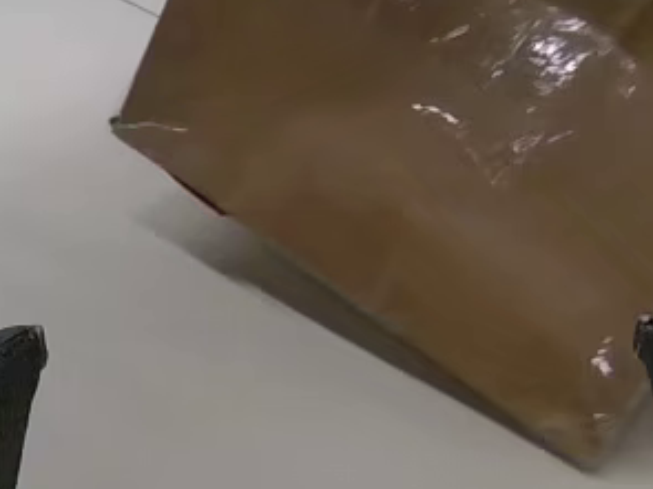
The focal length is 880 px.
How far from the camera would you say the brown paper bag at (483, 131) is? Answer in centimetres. 26.7 cm
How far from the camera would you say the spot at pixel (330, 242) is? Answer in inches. 11.2 in
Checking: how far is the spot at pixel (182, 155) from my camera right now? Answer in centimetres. 29.8 cm
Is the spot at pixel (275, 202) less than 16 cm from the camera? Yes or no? no
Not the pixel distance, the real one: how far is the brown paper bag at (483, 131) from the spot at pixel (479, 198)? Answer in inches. 0.8 in
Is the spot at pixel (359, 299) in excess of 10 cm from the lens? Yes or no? yes
